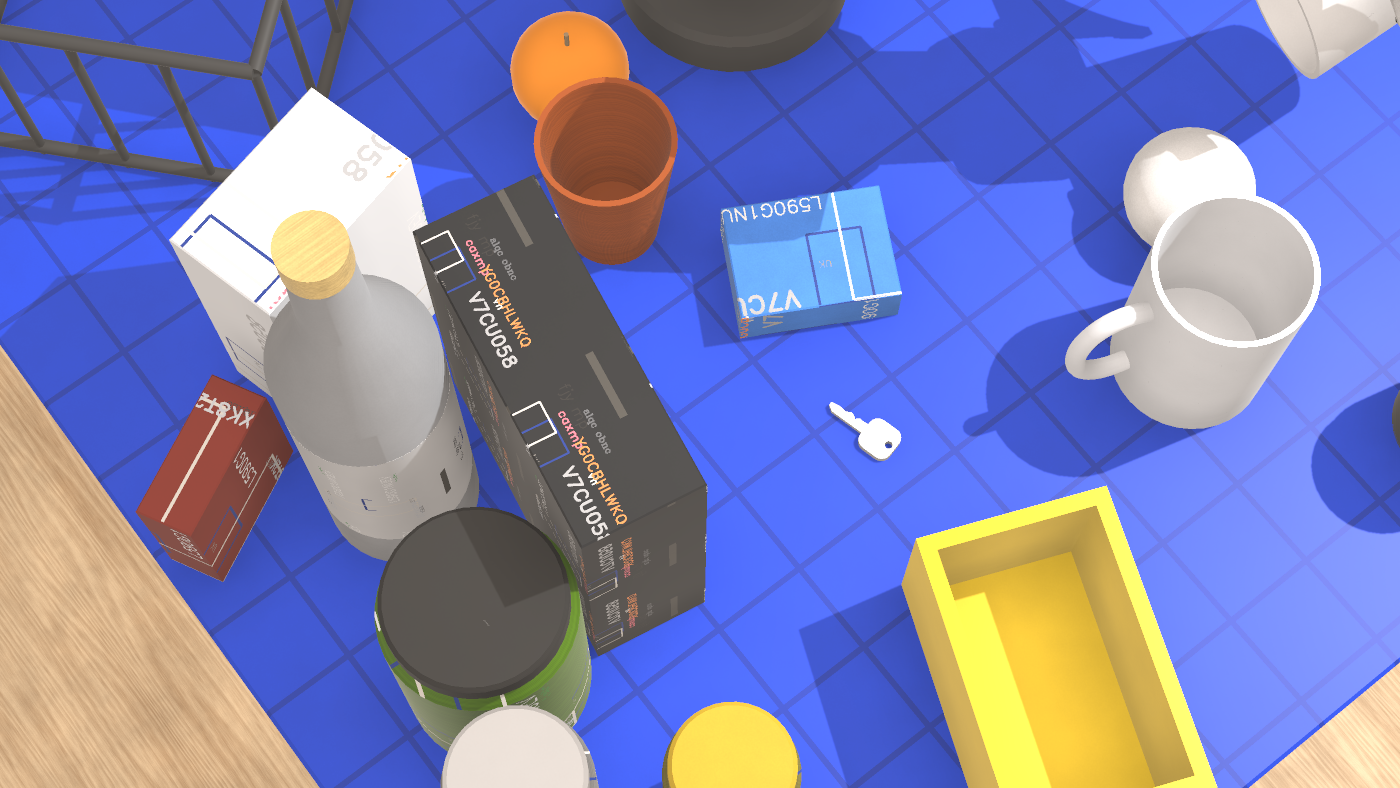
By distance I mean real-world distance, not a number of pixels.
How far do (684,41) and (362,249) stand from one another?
0.813ft

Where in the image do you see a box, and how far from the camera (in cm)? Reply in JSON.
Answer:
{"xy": [568, 410], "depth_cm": 96.6}

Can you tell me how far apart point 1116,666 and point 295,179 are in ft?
1.49

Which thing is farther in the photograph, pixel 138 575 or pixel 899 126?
pixel 138 575

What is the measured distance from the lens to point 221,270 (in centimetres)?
101.2

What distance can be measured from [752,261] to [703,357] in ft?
0.18

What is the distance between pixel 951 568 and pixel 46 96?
54.5cm

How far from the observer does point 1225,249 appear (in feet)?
3.73

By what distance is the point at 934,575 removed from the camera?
3.459 feet

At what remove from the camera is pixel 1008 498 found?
1.15m

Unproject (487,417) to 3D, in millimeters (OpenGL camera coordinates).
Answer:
(-100, -11, -1079)

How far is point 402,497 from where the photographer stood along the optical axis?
3.429 feet

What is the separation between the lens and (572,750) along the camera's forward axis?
3.141 ft

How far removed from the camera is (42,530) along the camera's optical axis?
2.09 meters

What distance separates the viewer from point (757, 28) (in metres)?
1.20

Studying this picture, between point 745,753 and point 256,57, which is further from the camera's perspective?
point 256,57

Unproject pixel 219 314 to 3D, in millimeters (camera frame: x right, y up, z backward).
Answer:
(-227, 38, -1081)

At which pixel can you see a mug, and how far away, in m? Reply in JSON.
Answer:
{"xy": [1220, 291], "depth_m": 1.179}

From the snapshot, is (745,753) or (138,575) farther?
(138,575)
